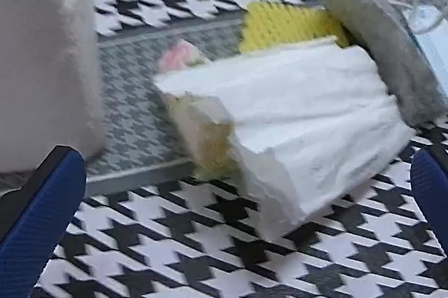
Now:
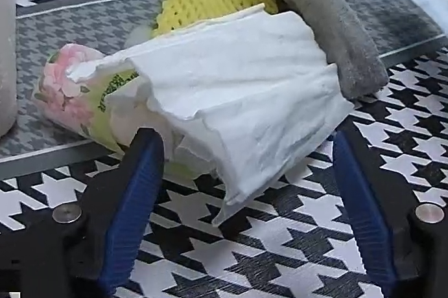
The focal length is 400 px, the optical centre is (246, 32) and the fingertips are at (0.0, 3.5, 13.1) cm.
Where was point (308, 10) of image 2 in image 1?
[374, 42]
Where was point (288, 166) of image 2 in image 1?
[351, 188]
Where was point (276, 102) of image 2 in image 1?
[334, 136]
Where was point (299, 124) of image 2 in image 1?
[359, 153]
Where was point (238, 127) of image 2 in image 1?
[300, 159]
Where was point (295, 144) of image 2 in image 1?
[355, 170]
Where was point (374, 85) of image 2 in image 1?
[433, 112]
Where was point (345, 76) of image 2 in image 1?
[407, 105]
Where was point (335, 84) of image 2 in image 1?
[394, 114]
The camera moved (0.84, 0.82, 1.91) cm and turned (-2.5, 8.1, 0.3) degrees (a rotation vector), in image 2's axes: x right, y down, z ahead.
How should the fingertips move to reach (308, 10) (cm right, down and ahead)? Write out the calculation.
Match in image 1: (374, 42)
Lens distortion: too large to triangulate
Depth: about 20.5 cm
Right of the camera = (x - centre x) * depth / focal length = (308 - 246) * 20.5 / 400 = 3.2 cm
Down from the camera = (y - centre y) * depth / focal length = (10 - 32) * 20.5 / 400 = -1.1 cm
From the fingertips = (right, down, depth) - fingertips = (3.2, -1.1, 20.5) - (0.0, 3.5, 13.1) = (3.2, -4.6, 7.4) cm
Would closing now pinch that exact spot? no
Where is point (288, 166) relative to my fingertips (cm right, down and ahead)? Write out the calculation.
Match in image 1: (351, 188)
Lens distortion: too large to triangulate
Depth: about 13.4 cm
Right of the camera: about 1.5 cm
Down from the camera: about 4.7 cm
From the fingertips = (right, down, depth) - fingertips = (1.5, 4.7, 13.4) - (0.0, 3.5, 13.1) = (1.5, 1.2, 0.3) cm
Would closing now pinch that exact spot? maybe
